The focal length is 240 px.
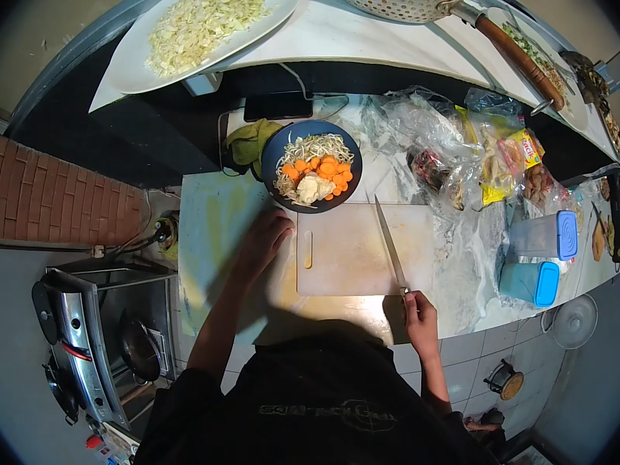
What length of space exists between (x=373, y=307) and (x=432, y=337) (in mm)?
150

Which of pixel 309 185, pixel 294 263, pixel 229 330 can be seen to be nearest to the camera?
pixel 229 330

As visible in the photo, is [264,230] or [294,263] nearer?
[264,230]

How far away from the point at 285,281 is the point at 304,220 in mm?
135

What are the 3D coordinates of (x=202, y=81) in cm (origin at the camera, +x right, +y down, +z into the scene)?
(-17.2, -24.3, 30.0)

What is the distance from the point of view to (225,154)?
48.8 cm

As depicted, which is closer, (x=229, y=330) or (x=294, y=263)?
(x=229, y=330)

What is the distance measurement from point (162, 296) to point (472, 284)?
1.54 m

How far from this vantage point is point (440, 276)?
18.73 inches

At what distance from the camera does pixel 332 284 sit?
47.4 cm

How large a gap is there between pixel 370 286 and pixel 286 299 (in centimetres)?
17.7

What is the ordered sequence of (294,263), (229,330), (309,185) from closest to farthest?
(229,330)
(309,185)
(294,263)

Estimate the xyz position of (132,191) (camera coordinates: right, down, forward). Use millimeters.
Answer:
(-1118, -259, 1189)

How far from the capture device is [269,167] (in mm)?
474

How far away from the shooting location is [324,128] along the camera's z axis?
47.1 cm

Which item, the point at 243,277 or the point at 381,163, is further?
the point at 381,163

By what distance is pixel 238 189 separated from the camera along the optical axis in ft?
1.67

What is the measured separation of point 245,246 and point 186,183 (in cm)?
24.2

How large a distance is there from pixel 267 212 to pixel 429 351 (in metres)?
0.40

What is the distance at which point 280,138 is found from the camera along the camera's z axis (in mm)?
470

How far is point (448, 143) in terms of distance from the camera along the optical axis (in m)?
0.45

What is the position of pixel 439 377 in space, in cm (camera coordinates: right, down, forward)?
(23.5, 26.2, 32.5)

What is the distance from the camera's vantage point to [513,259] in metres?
0.47
